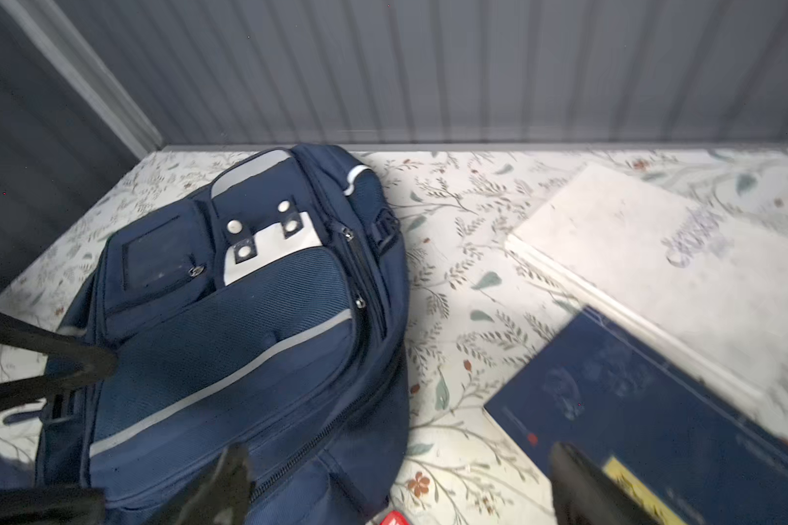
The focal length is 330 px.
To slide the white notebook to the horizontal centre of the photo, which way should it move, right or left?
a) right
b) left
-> b
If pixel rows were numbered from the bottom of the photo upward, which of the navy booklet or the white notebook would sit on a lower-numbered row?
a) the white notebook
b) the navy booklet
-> b
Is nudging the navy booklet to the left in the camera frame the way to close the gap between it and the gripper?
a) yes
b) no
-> a
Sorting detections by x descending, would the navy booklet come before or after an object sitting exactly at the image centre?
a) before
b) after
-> a
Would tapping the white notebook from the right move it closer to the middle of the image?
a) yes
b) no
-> a
